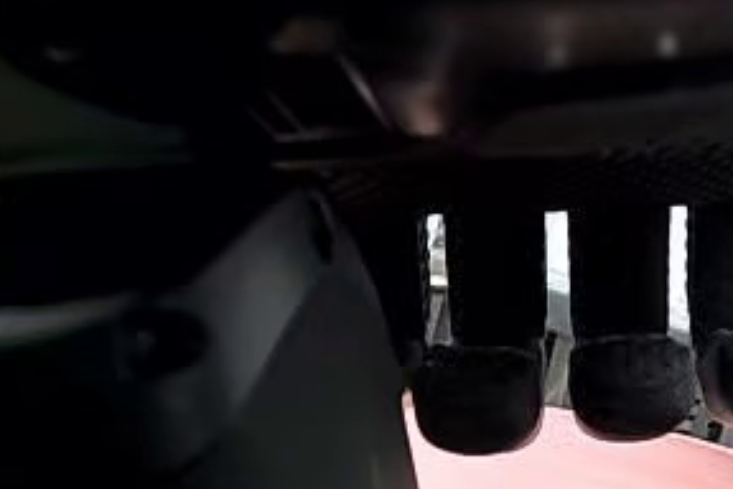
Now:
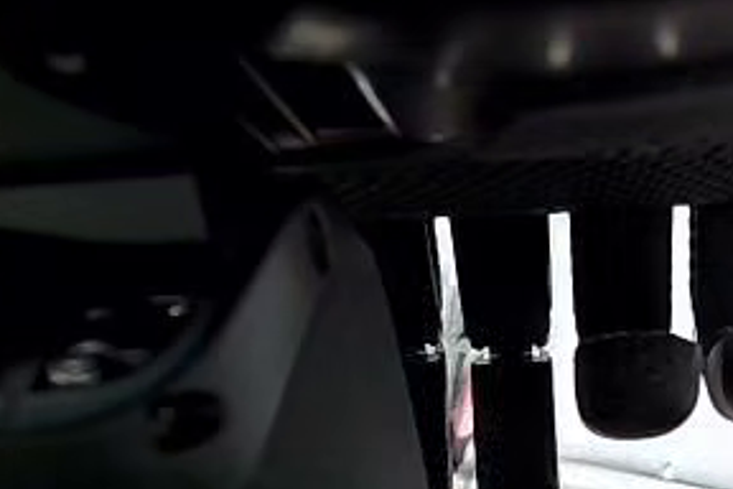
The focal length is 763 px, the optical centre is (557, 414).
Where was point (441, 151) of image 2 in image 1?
on the gripper
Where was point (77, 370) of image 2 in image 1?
moved
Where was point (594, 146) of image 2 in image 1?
on the gripper
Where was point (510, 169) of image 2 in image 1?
on the gripper
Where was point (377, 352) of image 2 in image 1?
on the gripper
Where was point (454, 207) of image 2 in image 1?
on the gripper
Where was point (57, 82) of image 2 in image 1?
on the gripper
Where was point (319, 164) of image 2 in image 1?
on the gripper
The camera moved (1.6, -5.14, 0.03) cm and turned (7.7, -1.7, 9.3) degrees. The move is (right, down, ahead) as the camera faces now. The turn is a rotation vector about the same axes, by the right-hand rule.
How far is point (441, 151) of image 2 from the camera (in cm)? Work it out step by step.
Same point in image 1: it moves with the camera, so can't triangulate
Depth ≈ 6.7 cm
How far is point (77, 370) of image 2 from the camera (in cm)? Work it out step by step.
Same point in image 1: it moved, so can't triangulate
Depth ≈ 5.0 cm
